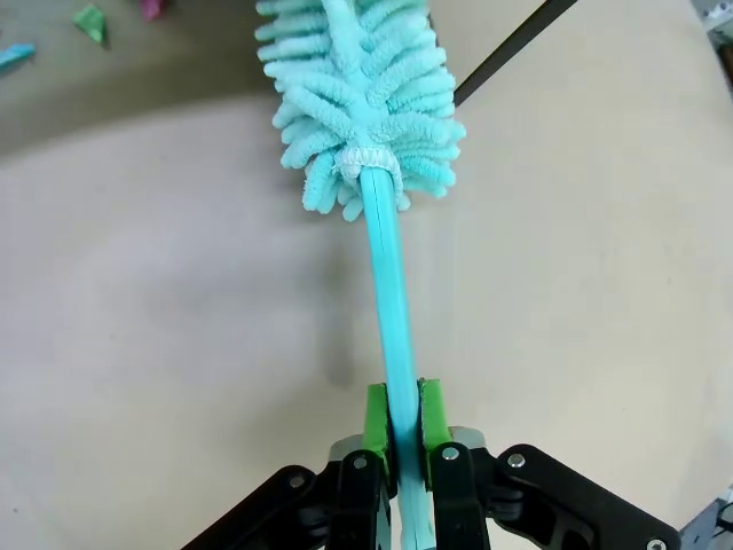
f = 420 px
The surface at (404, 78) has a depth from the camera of 126 millimeters.
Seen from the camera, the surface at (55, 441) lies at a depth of 169 millimeters.
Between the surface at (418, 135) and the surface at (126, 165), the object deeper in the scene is the surface at (126, 165).
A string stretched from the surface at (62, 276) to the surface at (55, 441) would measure 91 millimeters.
